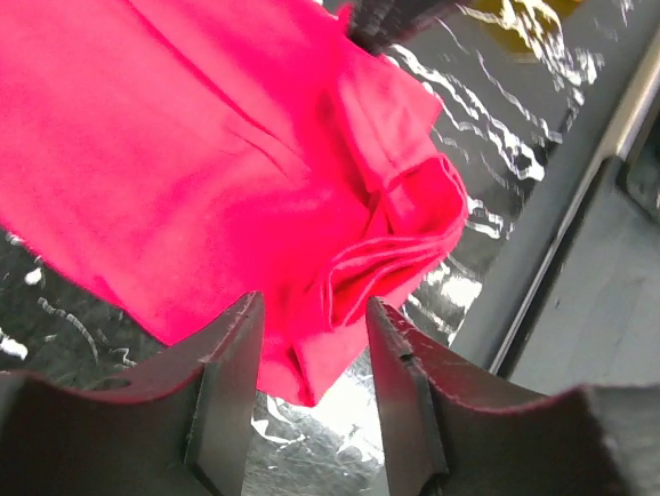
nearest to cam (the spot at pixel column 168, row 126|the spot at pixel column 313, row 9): The spot at pixel column 168, row 126
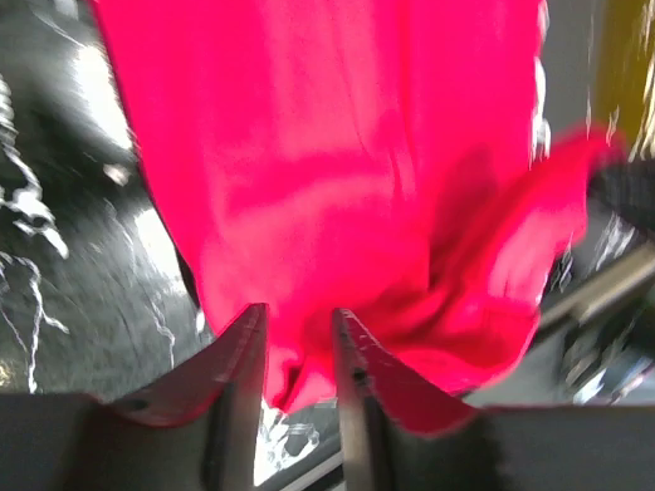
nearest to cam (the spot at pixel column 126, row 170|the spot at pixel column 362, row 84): The spot at pixel column 126, row 170
